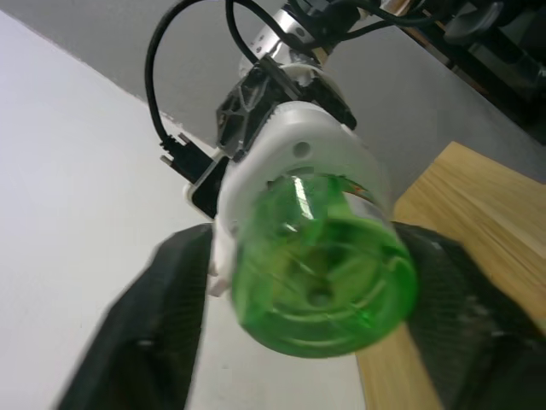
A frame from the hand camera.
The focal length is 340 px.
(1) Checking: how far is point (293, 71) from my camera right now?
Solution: 178 mm
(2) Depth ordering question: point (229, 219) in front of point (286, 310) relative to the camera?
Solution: no
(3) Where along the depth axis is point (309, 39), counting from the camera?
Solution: 238 mm
